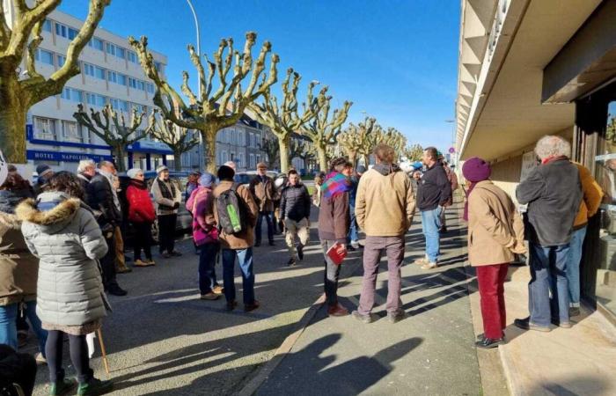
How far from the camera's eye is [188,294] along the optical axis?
5.84 m

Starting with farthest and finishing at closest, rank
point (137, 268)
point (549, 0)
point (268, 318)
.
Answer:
point (137, 268) > point (268, 318) > point (549, 0)

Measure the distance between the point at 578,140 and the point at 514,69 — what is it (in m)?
1.12

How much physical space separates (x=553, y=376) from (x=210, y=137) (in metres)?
15.3

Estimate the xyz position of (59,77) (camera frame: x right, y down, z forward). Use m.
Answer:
(-5.21, -2.52, 8.60)

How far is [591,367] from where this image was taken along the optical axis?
3188mm

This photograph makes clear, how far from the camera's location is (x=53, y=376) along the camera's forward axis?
3133mm

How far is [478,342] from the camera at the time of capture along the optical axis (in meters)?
3.81

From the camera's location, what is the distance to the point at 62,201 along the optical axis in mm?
2932

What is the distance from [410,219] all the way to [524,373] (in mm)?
1822

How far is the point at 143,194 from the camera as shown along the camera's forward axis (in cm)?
752

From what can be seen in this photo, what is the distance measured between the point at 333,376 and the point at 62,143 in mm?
37566

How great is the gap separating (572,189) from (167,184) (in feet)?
22.7

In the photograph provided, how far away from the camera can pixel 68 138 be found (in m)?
39.9

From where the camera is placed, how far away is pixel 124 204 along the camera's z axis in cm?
769

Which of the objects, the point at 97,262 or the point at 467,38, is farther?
the point at 467,38

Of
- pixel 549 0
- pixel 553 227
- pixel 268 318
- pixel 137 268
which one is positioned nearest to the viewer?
pixel 549 0

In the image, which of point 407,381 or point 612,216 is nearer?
point 407,381

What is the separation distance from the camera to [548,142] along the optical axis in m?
3.70

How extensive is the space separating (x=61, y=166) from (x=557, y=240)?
127 feet

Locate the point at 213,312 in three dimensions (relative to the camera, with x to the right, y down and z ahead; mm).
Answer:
(-1160, 1408, 5027)

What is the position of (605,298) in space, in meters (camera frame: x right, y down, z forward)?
(2.98, 1.01, 4.12)
